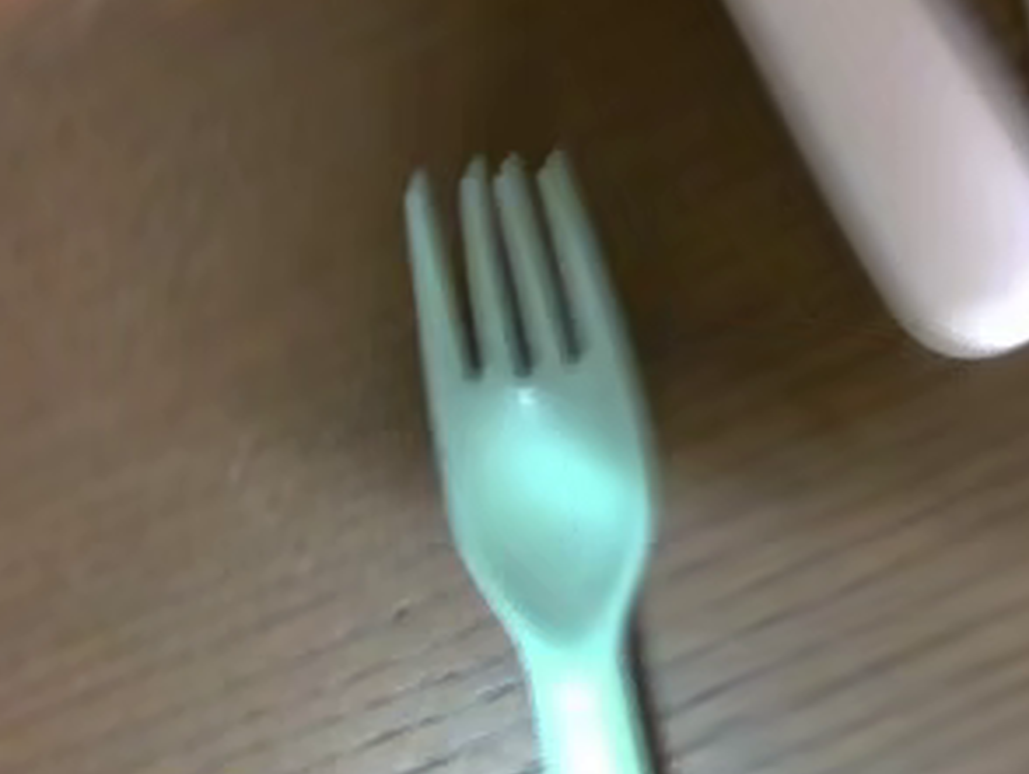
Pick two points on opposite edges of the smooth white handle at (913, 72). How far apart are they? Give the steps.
True size ≈ 2.5 cm
Endpoints: (797, 132), (981, 38)
Size in the image = √((981 - 797)² + (132 - 38)²) = 207 px
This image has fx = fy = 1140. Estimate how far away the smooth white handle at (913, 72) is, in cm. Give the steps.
Depth = focal length × true size / size in the image = 1140 × 2.5 / 207 = 13.8 cm
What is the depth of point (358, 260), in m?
0.143
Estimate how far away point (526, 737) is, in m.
0.152
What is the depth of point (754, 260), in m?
0.142
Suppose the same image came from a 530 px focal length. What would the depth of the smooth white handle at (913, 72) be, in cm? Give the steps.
Depth = focal length × true size / size in the image = 530 × 2.5 / 207 = 6.4 cm
